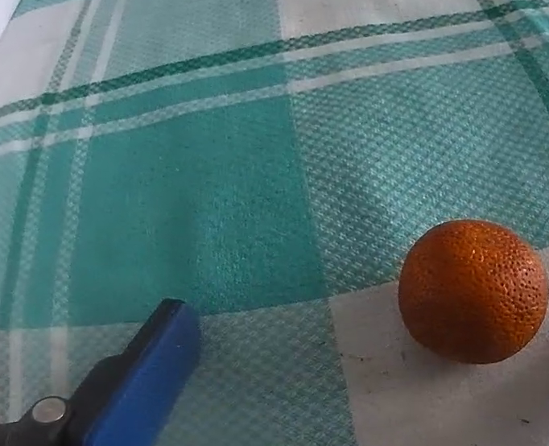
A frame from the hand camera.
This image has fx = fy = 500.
How far away from the viewer does the point at x=329, y=81 sit? (Unit: inches) Reply in plain English.
That's 6.2 inches.

What's the as-the-crow-flies distance from the point at x=98, y=81 to the point at x=329, y=81? (Unit: inches) Reply in plain English.
About 3.7 inches apart.

Give me the range from the camera to the point at x=311, y=9. (Unit: inches) Reply in plain English.
Looks like 7.2 inches.

How distant is the point at x=299, y=170 from the point at x=402, y=146? (Unit: inches) Reply in plain English.
Somewhere around 1.2 inches.

